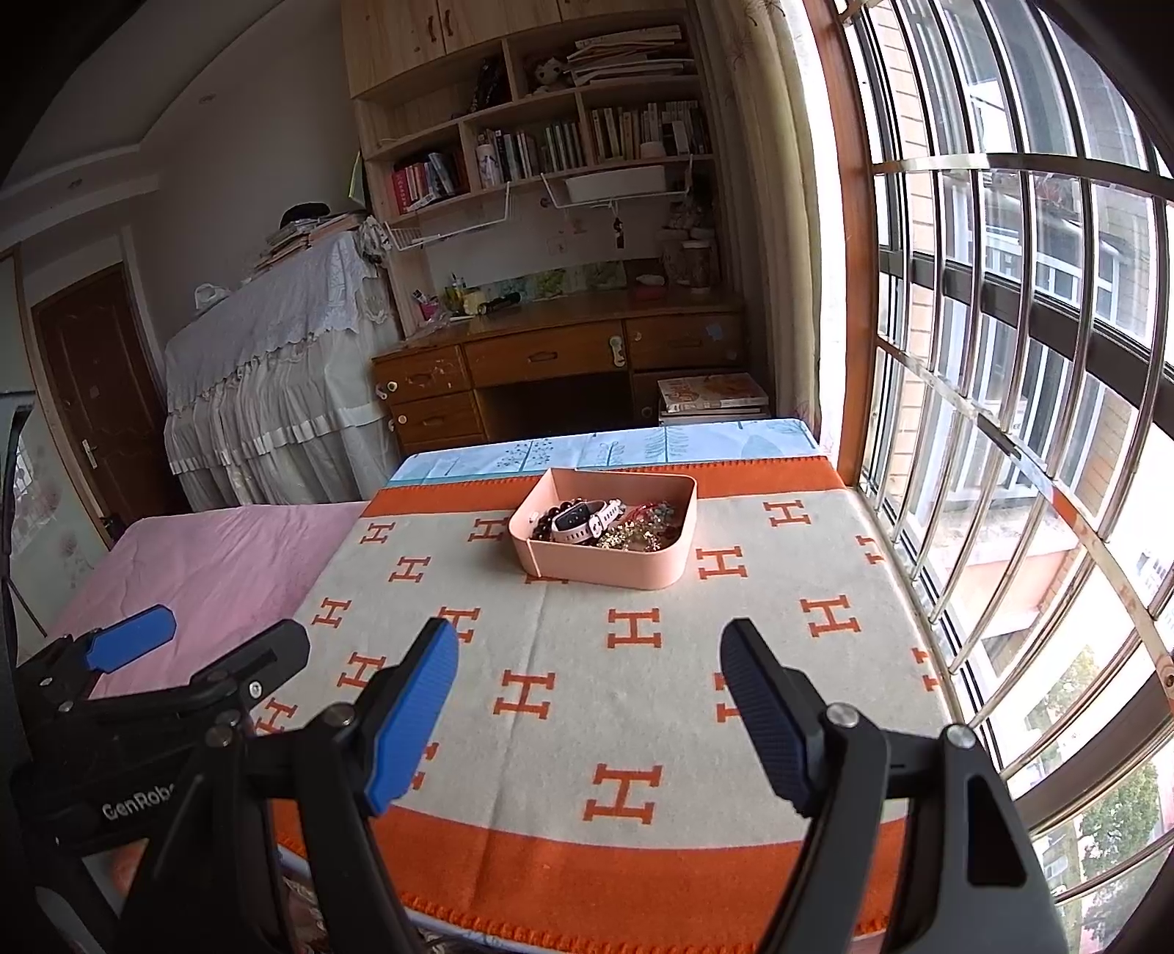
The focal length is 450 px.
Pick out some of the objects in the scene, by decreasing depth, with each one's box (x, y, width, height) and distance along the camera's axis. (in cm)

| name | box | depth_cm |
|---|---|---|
| book | [390, 169, 21, 46] | 127.0 |
| wooden desk | [373, 288, 372, 167] | 123.6 |
| book | [657, 373, 112, 42] | 98.7 |
| smartwatch | [550, 499, 74, 46] | 43.9 |
| pink plastic tray | [509, 468, 188, 121] | 39.2 |

